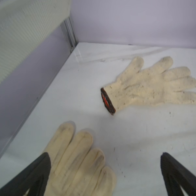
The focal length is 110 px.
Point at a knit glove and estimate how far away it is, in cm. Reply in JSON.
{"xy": [153, 84], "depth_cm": 25.5}
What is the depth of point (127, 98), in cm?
24.1
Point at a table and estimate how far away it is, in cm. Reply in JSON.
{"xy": [173, 135], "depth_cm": 19.7}
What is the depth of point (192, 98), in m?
0.229
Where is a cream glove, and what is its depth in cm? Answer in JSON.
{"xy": [78, 161], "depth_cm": 18.3}
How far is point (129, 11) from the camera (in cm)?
32.6
